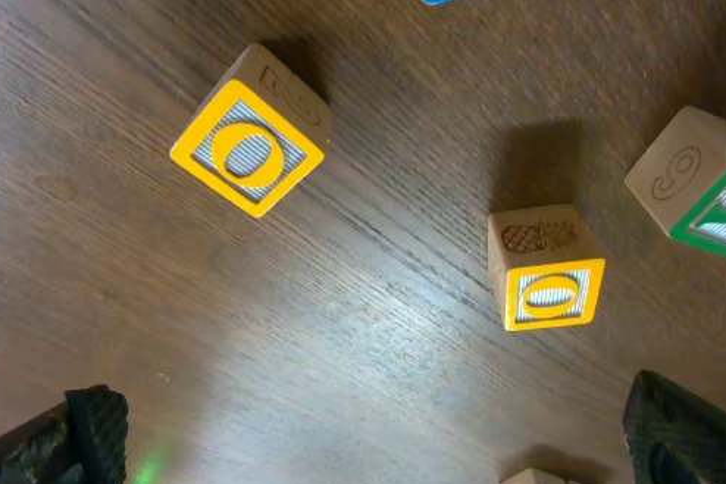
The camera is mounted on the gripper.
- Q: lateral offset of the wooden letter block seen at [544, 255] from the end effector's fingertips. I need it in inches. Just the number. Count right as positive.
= 2.3
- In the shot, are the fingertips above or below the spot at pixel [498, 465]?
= above
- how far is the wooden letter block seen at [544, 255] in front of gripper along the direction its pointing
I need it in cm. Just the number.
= 6.2
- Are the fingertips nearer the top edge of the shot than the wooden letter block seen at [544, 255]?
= no
